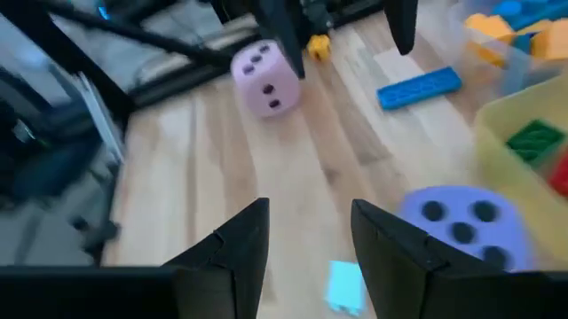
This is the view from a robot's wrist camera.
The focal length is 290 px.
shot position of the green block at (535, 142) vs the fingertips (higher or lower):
higher
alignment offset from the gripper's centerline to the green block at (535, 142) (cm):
right: 22.9 and down: 2.4
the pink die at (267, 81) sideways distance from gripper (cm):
left: 3.5
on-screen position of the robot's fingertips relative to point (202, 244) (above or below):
above
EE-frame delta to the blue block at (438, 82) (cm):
right: 18.3, up: 2.1 and forward: 27.9
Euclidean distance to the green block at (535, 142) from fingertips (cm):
28.6
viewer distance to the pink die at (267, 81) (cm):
38.6
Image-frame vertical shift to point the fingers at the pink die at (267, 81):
up
